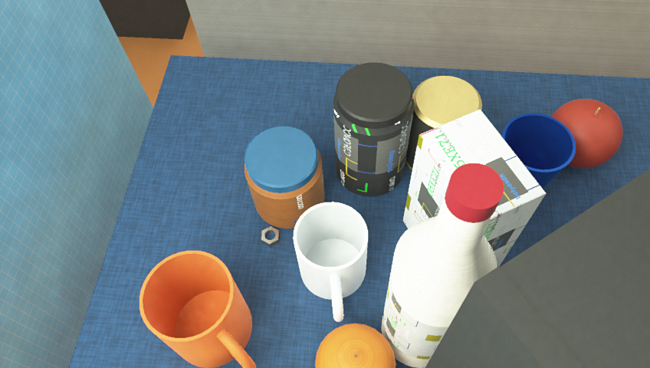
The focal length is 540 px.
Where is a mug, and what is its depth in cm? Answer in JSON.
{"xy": [332, 247], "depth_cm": 60.8}
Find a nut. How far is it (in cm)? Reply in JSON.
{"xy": [267, 232], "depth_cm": 61.9}
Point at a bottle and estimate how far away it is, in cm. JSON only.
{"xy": [440, 264], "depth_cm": 35.8}
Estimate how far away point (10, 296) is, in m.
0.573
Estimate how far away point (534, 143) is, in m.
0.620
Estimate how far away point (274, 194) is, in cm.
55.8
